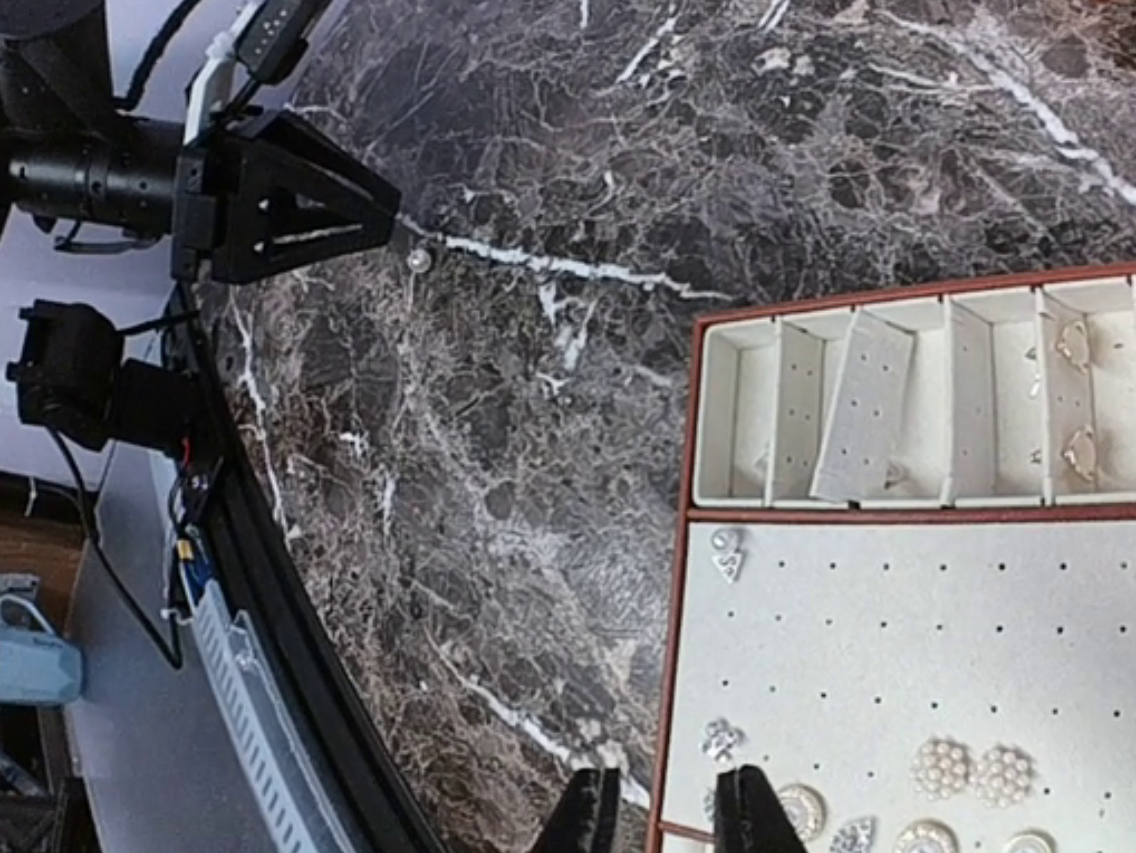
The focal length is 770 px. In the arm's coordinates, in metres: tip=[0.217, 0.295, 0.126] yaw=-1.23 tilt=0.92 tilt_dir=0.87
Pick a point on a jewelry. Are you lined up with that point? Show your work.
Jewelry: pixel (925, 849)
Going straight down, the gripper lands at: (887, 726)
Offset right in the picture ~ 0.011 m
Offset up in the picture ~ -0.031 m
Picture right, in the arm's axes = (cos(yaw), sin(yaw)) = (cos(-1.23), sin(-1.23)) = (0.334, -0.942)
Picture up, in the arm's axes = (-sin(yaw), cos(yaw)) = (0.942, 0.334)
Move = offset right * picture right + offset up * picture up = 0.011 * (0.334, -0.942) + (-0.031) * (0.942, 0.334) = (-0.026, -0.021) m
New position = tip + move = (0.217, 0.295) + (-0.026, -0.021) = (0.191, 0.274) m
Distance to move = sqrt((-0.026)**2 + (-0.021)**2) = 0.033 m
Lined up (within 0.02 m)? 0.033 >= 0.02, so no
